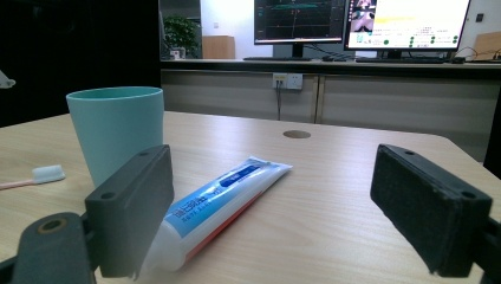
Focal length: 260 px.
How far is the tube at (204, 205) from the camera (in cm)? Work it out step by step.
Physical size ≈ 3.6 cm
Endpoints: (192, 192), (224, 227)
Size in pixels = √((224 - 192)² + (227 - 192)²) = 47 px
Distance = focal length × physical size / size in pixels = 260 × 3.6 / 47 = 19.9 cm
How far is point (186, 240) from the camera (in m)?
0.160
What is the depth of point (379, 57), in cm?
162.0
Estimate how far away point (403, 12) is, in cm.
142.4
